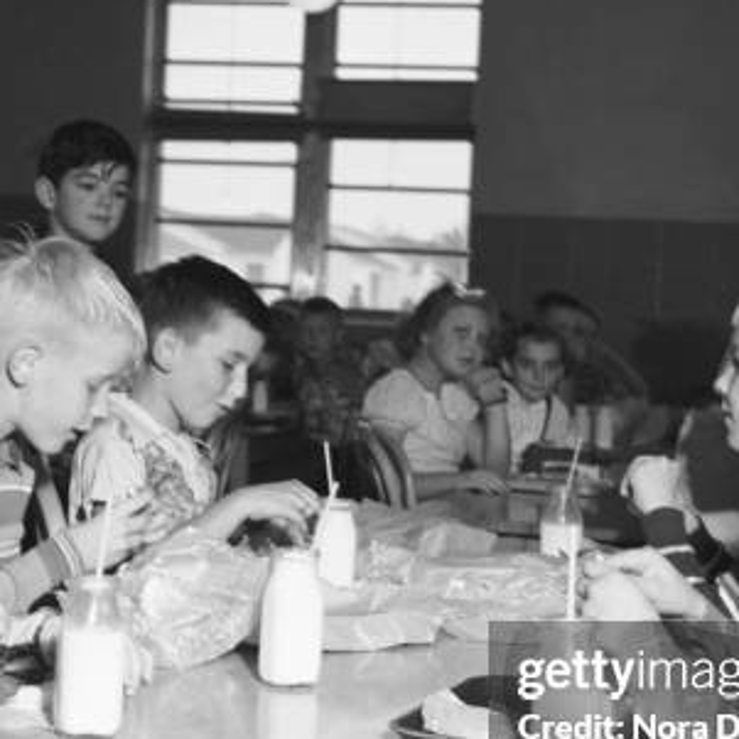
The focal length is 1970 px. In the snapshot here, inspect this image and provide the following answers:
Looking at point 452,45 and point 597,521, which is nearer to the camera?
point 597,521

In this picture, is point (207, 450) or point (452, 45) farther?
point (452, 45)

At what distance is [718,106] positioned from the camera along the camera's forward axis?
9.92 m

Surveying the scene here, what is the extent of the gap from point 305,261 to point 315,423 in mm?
4520

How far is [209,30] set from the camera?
10.8m

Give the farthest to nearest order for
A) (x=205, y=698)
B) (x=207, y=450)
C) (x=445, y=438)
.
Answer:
1. (x=445, y=438)
2. (x=207, y=450)
3. (x=205, y=698)

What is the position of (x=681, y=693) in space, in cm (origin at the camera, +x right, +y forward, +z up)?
(29, 182, -30)

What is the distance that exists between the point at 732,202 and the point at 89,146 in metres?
6.60

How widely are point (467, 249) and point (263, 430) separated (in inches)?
177

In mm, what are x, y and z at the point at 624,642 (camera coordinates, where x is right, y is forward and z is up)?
(238, 1832, -254)

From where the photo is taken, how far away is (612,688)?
68.1 inches

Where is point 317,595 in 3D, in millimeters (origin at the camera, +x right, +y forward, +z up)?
(-53, 2020, -233)

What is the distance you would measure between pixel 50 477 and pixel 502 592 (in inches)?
29.8

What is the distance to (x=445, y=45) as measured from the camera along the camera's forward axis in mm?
10538

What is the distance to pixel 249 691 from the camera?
1.95 m

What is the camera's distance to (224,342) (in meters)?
2.98

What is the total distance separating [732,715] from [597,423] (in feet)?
16.3

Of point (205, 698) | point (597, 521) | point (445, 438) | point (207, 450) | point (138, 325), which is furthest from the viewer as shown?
point (445, 438)

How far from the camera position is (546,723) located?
156cm

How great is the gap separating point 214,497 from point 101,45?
7.87m

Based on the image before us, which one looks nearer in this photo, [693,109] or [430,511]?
[430,511]

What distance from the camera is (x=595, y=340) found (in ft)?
26.6

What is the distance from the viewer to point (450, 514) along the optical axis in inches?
161
